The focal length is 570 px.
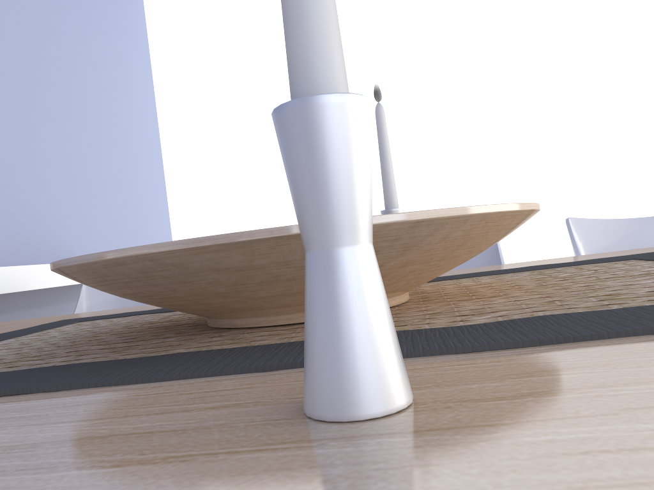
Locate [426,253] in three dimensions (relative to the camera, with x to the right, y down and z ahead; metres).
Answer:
(0.08, 0.01, 0.44)

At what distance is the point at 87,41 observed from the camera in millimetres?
2678

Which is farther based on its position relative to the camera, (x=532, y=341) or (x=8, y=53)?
(x=8, y=53)

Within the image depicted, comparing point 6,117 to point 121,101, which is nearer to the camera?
point 6,117

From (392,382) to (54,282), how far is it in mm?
1464

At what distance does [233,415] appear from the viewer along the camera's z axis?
24cm

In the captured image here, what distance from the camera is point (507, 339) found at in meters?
0.31

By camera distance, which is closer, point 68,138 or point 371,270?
point 371,270

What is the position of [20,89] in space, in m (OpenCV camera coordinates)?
(-1.17, -0.59, 2.16)

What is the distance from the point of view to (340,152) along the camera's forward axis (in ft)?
0.71

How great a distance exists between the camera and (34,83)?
7.35 feet

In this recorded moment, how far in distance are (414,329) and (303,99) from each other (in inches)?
8.7

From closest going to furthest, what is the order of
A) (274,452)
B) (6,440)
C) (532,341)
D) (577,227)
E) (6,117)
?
(274,452)
(6,440)
(532,341)
(577,227)
(6,117)

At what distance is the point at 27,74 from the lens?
2.21 meters

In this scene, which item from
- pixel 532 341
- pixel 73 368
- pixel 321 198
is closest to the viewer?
pixel 321 198

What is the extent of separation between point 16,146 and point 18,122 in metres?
0.10

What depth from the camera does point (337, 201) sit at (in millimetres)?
217

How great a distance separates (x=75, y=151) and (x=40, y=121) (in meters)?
0.24

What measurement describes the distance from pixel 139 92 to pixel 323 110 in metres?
3.22

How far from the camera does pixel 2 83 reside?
6.76 ft

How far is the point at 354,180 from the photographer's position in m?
0.22

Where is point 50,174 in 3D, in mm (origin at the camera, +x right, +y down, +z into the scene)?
(-1108, -283, 2271)

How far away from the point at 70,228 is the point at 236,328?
81.4 inches
